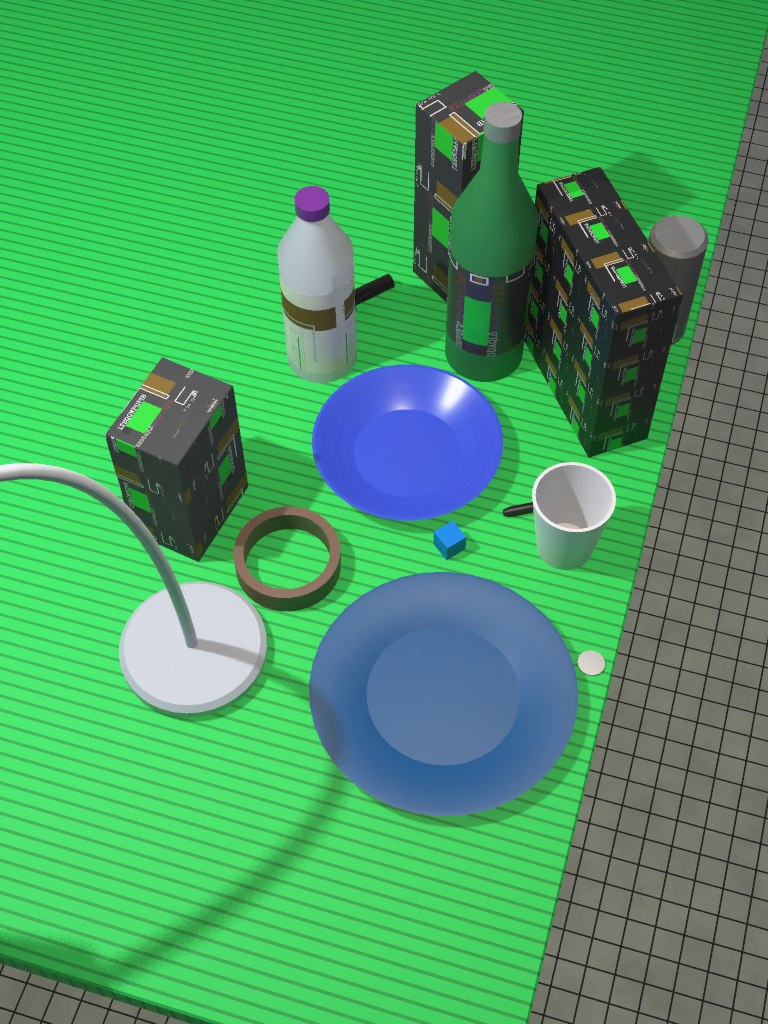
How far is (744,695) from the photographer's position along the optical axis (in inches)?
79.09

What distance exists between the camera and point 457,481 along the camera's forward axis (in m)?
1.34

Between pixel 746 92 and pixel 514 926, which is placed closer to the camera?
pixel 514 926

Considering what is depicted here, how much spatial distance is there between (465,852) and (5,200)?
849 millimetres

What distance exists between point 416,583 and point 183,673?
21.5 cm

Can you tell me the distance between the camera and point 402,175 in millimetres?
1561

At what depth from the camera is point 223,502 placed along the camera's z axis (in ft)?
4.27

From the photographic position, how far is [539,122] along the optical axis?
1.60 metres

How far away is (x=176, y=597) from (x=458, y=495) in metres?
0.29

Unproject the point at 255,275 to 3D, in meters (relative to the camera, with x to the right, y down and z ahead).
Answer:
(-0.130, -0.240, 1.486)

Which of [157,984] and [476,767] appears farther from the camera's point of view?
[476,767]

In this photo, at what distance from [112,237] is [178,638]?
0.49 m

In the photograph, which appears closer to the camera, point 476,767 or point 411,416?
point 476,767

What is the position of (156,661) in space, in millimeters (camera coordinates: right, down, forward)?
(-191, 126, 1231)

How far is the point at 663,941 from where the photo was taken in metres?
1.83

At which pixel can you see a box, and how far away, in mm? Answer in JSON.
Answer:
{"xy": [599, 311], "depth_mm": 1223}

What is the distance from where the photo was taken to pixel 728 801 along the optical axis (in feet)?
6.32

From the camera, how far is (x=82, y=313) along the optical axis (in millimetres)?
1460
